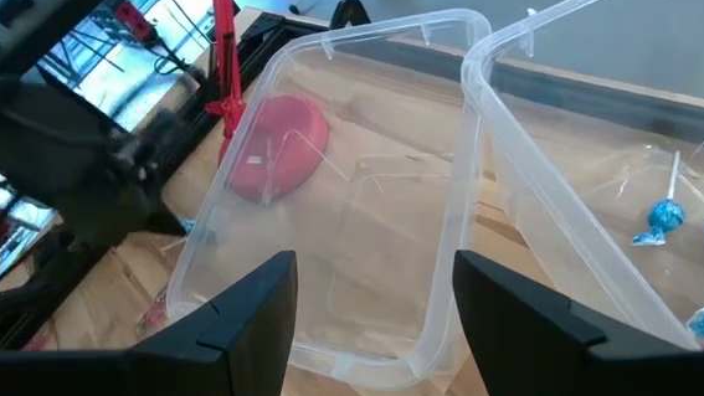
1. Which direction, left or right, do you sweep the white stick at (676,159) to get it farther from the gripper, as the camera sees it? Format: JSON
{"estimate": "right"}
2. Which side should I shove the blue lollipop at (667,214) from, right or left, so it slides out of the frame across the more distant side edge? Format: JSON
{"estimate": "right"}
3. For a grab at the centre of this view, which way would the grab be too far relative to the white stick at (676,159), left or right? Format: JSON
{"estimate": "left"}
